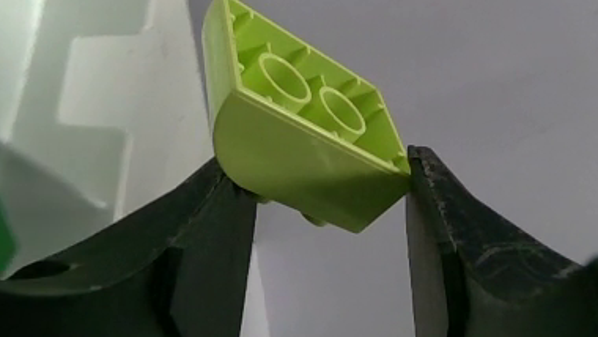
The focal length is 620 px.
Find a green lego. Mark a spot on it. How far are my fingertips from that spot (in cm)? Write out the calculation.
Where the fingertips would meet: at (331, 157), depth ≈ 14.9 cm
Green lego: at (304, 133), depth ≈ 11.6 cm
Ahead = object depth - fingertip depth = 11.6 - 14.9 = -3.3 cm
Right of the fingertips ≈ -0.4 cm
Down from the fingertips ≈ -0.8 cm
Total distance = √(ahead² + right² + down²) = √((-3.3)² + (-0.4)² + (-0.8)²) = 3.4 cm
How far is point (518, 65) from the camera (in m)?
0.490
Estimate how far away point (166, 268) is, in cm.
7.9
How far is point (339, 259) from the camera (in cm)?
63.2
